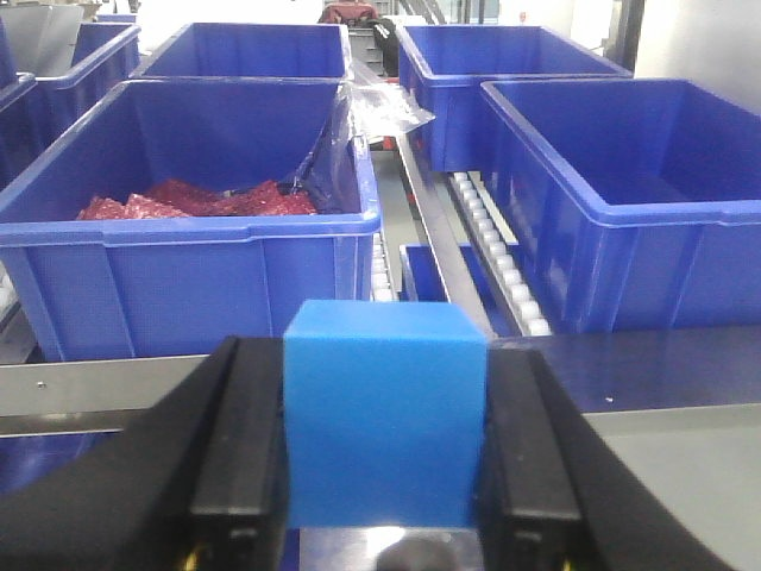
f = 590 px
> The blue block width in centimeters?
3.3 centimeters
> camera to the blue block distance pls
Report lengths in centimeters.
9.8 centimeters
